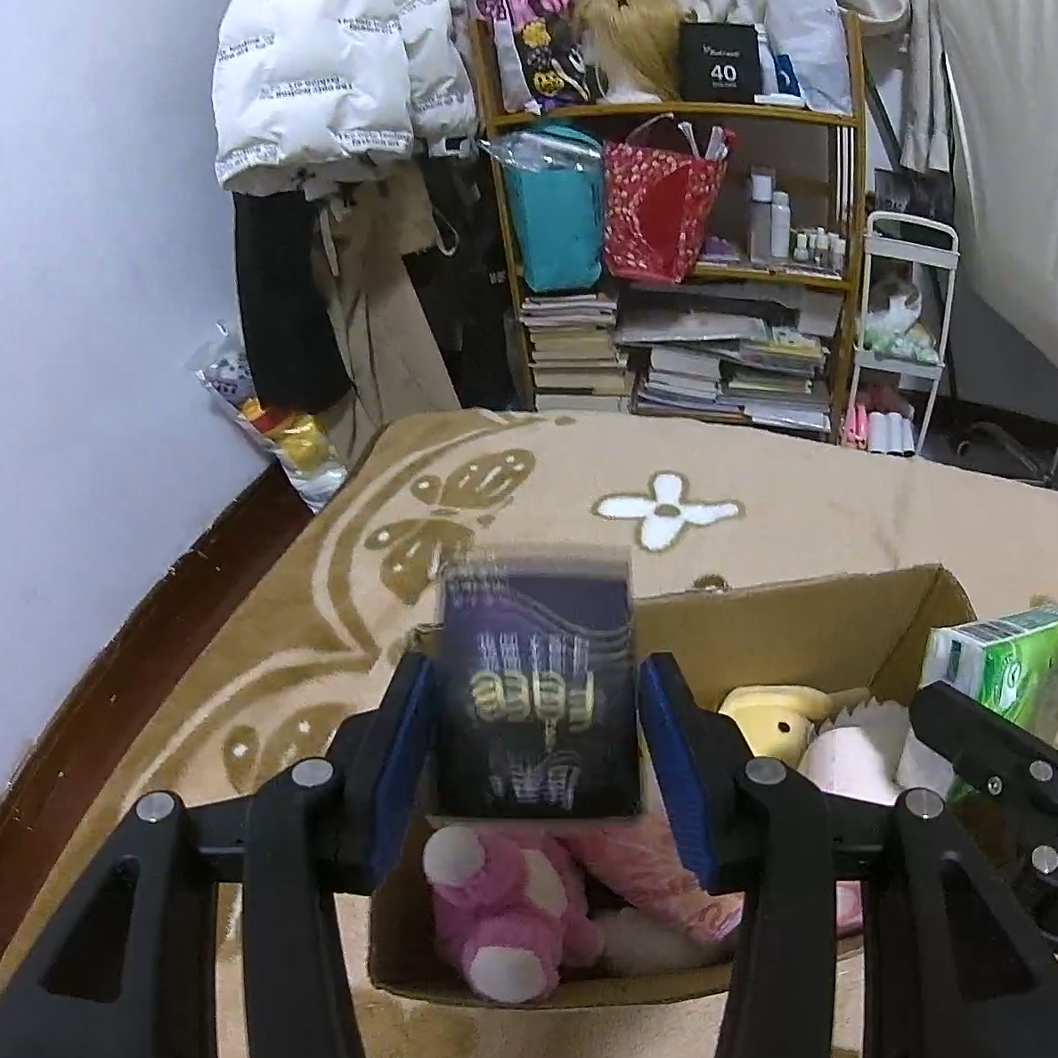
(1) To stop the yellow plush at pixel (777,716) from being pushed sideways into the dark pack, which side of the yellow plush at pixel (777,716) should a stopper go on, left or right, as the camera sees it?
Solution: left
(2) Subtracting the camera distance of the dark pack from that of the yellow plush at pixel (777,716), is the result negative or positive?
Solution: positive
(3) Which way, left or right, should the view swing so the shot moves off the dark pack and onto the yellow plush at pixel (777,716)?
Solution: right
(4) When rendering a z-buffer whose values increase with distance from the camera, which has the smaller value, the yellow plush at pixel (777,716) or the dark pack?
Solution: the dark pack
(5) Suppose the arm on whichever side of the frame is closer handles the open box at pixel (804,622). Is that the left-side arm?
Solution: no
(6) If this photo were flipped upside down, would the dark pack appear below the pink plush at pixel (510,916)?
Solution: yes
